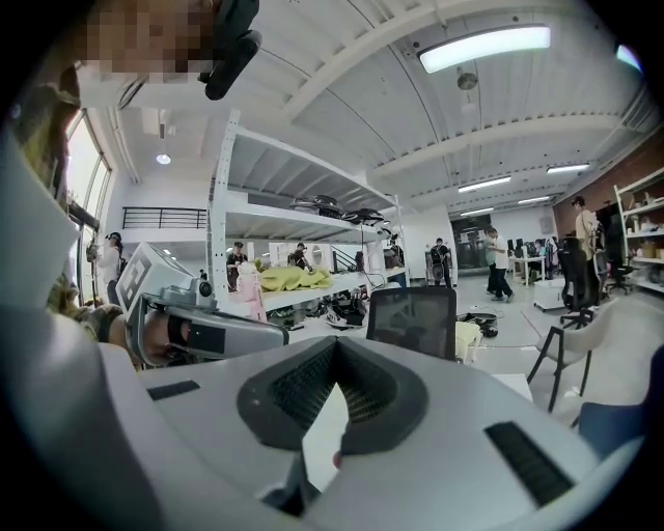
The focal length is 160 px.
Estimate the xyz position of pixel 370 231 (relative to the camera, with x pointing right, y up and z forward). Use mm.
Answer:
(299, 245, 1304)

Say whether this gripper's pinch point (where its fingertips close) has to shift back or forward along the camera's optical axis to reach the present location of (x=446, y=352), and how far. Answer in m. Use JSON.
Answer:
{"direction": "forward", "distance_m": 0.471}

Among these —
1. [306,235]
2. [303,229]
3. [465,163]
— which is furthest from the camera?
[465,163]

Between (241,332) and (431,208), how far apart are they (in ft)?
19.310

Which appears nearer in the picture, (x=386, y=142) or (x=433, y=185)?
(x=386, y=142)

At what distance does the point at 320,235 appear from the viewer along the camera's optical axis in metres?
1.437

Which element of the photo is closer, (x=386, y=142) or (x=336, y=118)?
(x=336, y=118)

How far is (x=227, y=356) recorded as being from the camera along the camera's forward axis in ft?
0.252

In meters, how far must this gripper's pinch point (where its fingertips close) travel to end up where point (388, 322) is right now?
0.835

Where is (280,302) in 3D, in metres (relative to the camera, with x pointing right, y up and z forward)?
(-0.258, -0.196, 0.693)

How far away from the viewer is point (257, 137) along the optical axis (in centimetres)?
64.9

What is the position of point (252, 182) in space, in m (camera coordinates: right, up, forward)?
(-0.655, 0.618, 1.071)

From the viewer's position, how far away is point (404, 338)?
2.416 ft

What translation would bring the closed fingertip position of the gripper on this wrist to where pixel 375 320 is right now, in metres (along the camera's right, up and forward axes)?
(0.239, -0.306, 0.770)

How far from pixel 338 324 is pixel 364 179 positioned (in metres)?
2.184

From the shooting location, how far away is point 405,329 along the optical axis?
0.753 metres

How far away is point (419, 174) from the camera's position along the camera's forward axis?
2.921 meters

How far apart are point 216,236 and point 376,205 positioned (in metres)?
1.840

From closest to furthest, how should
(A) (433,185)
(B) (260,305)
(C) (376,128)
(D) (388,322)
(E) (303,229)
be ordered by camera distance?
(B) (260,305)
(D) (388,322)
(E) (303,229)
(C) (376,128)
(A) (433,185)

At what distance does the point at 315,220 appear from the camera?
2.888 feet

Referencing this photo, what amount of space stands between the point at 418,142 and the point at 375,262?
207.3cm

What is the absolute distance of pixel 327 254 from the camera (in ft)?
14.528

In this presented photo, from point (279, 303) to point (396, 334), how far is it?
63.0 centimetres

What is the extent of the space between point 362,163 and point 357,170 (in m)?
0.220

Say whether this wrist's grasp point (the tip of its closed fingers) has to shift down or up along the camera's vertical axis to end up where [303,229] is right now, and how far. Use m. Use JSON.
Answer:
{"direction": "up", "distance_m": 0.280}

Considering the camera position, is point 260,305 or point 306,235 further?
point 306,235

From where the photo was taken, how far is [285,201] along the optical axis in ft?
4.834
